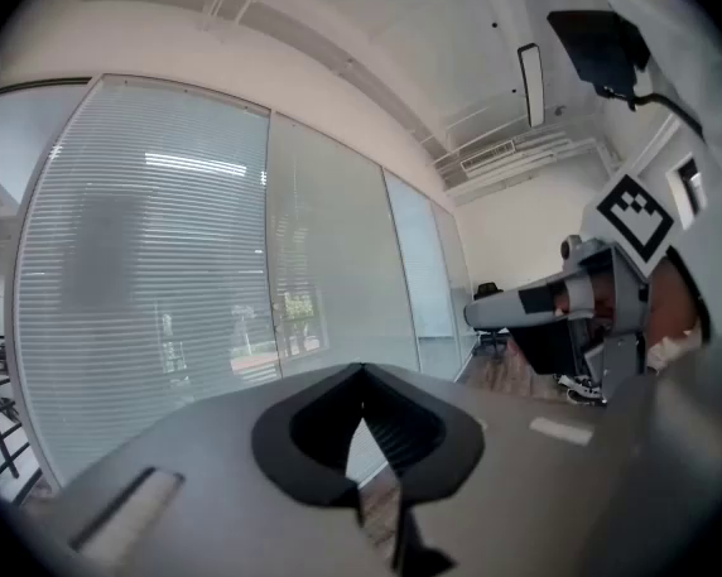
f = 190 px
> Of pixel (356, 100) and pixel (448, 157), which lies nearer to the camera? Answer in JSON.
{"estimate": "pixel (356, 100)"}
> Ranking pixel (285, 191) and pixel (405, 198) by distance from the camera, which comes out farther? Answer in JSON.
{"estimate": "pixel (405, 198)"}
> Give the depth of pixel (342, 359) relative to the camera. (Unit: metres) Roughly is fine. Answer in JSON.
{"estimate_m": 0.8}
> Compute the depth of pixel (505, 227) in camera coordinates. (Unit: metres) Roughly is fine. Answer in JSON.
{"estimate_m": 2.1}
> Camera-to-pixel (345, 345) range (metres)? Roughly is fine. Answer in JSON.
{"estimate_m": 0.8}
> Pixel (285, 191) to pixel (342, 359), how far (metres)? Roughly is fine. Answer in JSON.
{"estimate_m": 0.8}
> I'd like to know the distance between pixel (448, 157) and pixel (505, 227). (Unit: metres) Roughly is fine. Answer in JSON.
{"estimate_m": 1.3}
